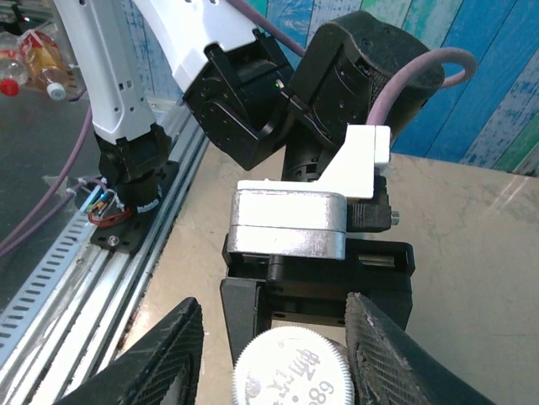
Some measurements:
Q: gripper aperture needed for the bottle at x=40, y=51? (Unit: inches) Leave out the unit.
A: 2.8
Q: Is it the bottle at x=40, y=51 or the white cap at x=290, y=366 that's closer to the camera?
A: white cap
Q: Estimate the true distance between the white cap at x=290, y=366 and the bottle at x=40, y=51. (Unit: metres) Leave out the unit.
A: 0.872
